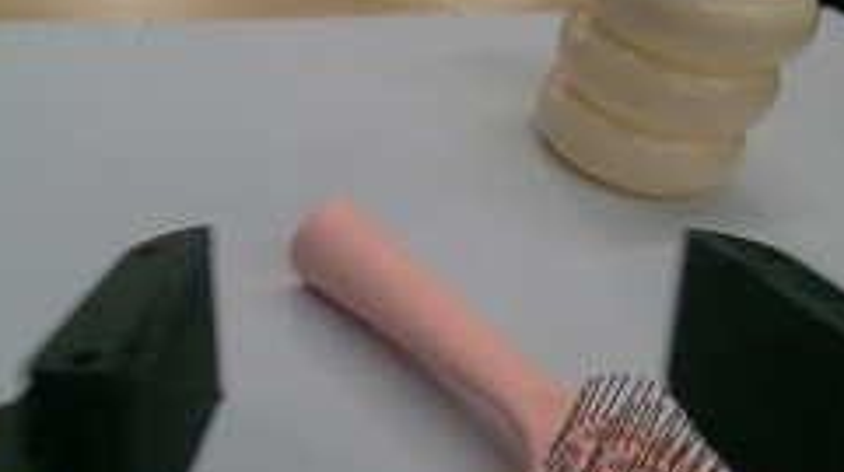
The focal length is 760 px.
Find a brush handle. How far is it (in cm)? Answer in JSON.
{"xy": [348, 260], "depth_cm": 24.7}
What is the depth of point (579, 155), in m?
0.357
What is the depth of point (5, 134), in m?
0.306
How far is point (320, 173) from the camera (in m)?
0.328
